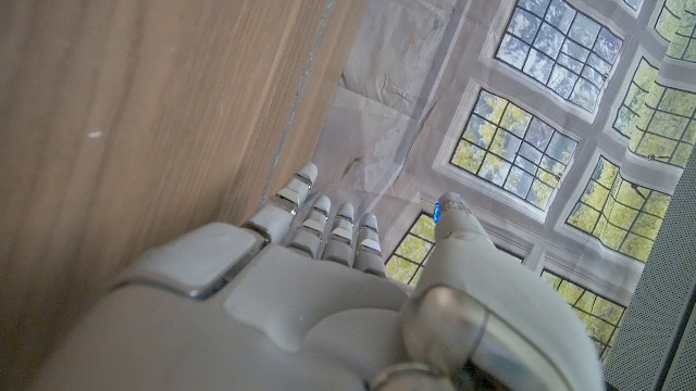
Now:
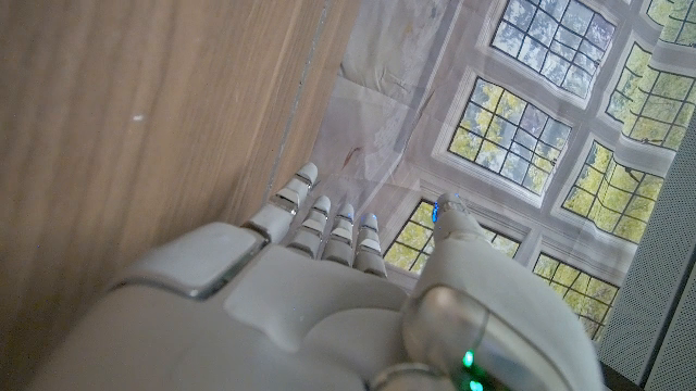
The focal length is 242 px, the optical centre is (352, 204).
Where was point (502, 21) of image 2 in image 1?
[507, 33]
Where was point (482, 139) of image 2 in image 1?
[485, 152]
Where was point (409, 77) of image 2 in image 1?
[411, 88]
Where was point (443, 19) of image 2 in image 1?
[445, 31]
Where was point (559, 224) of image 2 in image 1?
[563, 240]
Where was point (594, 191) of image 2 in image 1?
[599, 207]
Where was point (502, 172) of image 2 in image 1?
[506, 186]
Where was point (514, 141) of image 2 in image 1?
[519, 155]
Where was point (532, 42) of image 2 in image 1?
[537, 55]
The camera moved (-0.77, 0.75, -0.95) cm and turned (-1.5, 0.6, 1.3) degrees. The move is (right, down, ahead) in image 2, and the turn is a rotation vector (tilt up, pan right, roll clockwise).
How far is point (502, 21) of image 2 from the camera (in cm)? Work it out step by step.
Same point in image 1: (507, 33)
Lens distortion: small, but non-square pixels can throw off triangulation
Depth by eye ≈ 52.5 cm
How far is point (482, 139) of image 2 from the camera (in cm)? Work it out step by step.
Same point in image 1: (485, 152)
Lens distortion: small
Without the rotation = (485, 152) rotated by (1.5, -0.6, -1.3) degrees = (481, 143)
Shift in y = 143 − 139 = 4 px, too small to triangulate
Depth by eye ≈ 54.7 cm
